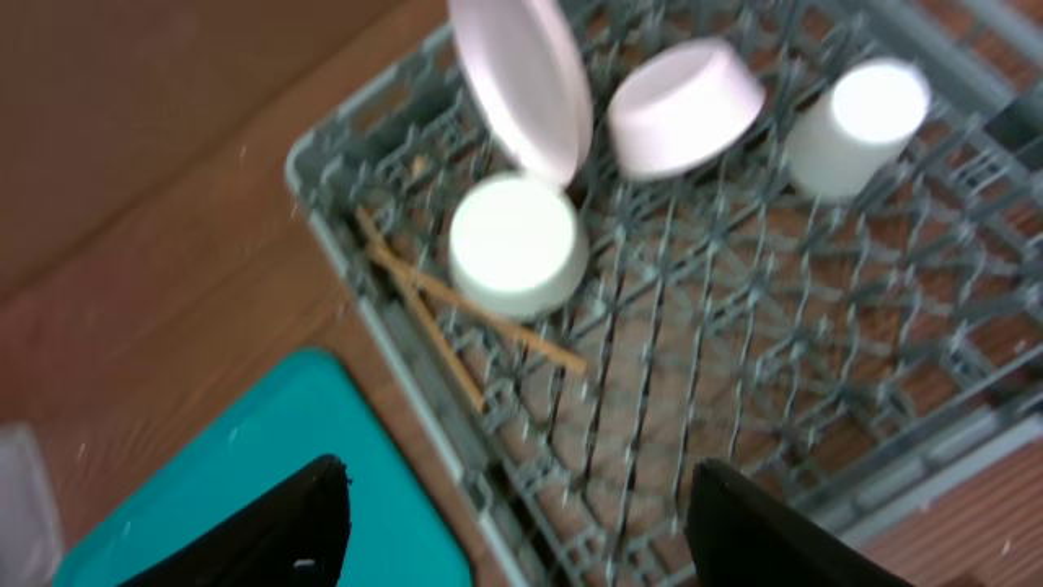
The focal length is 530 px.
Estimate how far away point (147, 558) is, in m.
0.55
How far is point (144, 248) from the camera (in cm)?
63.7
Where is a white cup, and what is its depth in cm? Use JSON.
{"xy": [859, 105], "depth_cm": 34.0}
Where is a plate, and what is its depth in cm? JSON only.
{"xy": [522, 82], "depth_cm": 44.8}
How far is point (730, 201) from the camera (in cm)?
45.8
